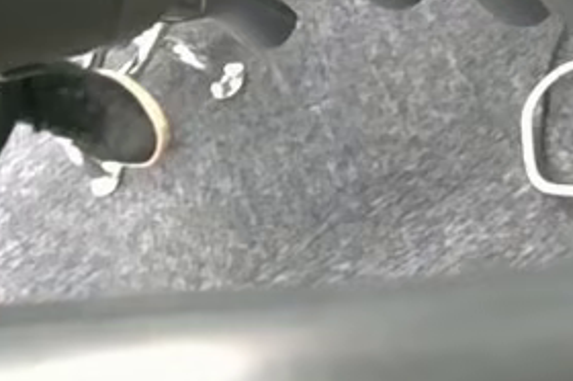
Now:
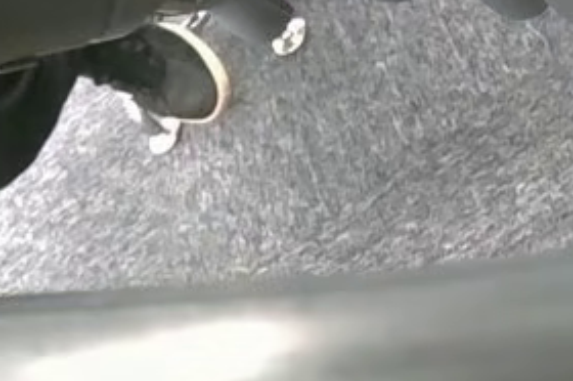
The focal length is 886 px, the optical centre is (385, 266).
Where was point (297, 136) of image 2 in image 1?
[236, 178]
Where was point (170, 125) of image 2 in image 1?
[112, 169]
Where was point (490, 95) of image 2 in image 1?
[419, 139]
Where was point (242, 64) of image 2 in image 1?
[182, 108]
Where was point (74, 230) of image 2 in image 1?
[17, 272]
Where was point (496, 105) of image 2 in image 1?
[425, 149]
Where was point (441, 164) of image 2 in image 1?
[373, 207]
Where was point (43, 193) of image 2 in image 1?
out of view
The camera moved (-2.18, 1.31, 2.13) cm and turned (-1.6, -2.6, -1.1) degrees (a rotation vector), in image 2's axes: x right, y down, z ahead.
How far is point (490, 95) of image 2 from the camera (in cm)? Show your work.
Match in image 1: (419, 139)
Lens distortion: small
Without the rotation = (419, 139) rotated by (1.6, 2.6, 1.1) degrees = (462, 114)
Disparity in x = 462 - 490 = -28 px
Pixels from centre = 462 - 385 = 77 px
Depth = (focal length * move right - pixels from centre * move ahead) / disparity = (886 * (-2.18) - 77 * 2.13) / (-28) = (-1931.48 - 164.01) / (-28) = -2095.49 / (-28) = 74.8 cm
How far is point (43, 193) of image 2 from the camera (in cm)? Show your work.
Match in image 1: out of view, so can't triangulate
Estimated depth: about 108.3 cm
